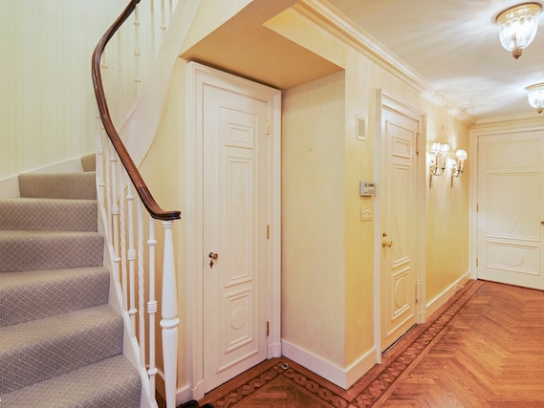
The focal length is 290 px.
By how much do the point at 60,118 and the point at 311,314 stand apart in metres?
2.92

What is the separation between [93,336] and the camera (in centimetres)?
144

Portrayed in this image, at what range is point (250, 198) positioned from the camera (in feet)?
7.39

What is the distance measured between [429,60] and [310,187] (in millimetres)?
1551

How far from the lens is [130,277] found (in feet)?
4.95

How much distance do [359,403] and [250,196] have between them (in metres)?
1.60

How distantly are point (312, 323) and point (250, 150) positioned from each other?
144cm

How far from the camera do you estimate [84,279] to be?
1.63 meters

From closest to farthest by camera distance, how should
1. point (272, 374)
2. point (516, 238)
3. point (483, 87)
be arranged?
1. point (272, 374)
2. point (483, 87)
3. point (516, 238)

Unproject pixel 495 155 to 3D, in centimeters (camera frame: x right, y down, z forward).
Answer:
(341, -74, 450)

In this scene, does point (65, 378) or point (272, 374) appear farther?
point (272, 374)

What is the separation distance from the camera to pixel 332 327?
7.04 feet

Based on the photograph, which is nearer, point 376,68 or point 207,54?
point 207,54

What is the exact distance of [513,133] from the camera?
4.35 metres

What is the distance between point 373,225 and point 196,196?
1.44m

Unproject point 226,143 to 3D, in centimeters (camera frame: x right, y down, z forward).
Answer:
(-33, -44, 208)

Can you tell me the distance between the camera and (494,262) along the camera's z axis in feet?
15.0

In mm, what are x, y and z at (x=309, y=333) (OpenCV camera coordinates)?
(295, 1036, 2305)

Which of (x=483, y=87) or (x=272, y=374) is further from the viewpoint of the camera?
(x=483, y=87)

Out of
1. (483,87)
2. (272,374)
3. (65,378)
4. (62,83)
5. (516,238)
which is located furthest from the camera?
(516,238)

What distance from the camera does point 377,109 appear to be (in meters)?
2.39

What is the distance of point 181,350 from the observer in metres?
1.87

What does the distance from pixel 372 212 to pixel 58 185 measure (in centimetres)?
257
